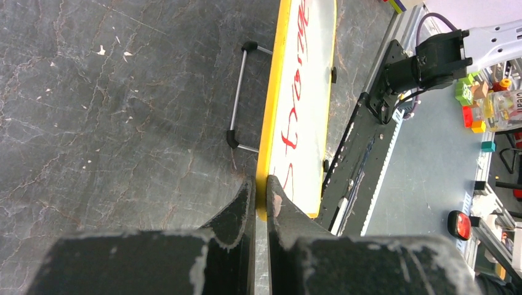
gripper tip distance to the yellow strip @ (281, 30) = 0.090 meters.
